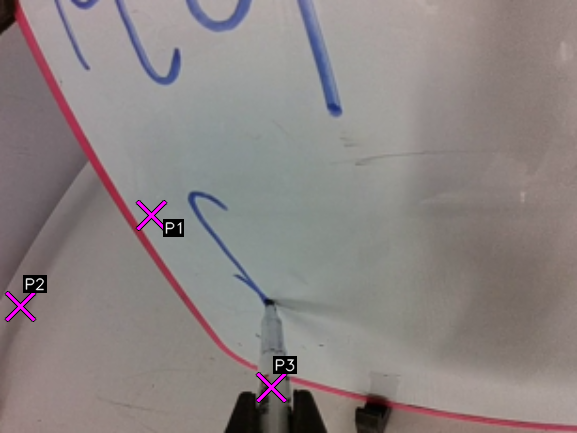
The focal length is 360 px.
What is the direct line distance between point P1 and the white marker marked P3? 8.6cm
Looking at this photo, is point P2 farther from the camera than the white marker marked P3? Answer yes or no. Yes.
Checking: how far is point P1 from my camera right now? Depth: 14.2cm.
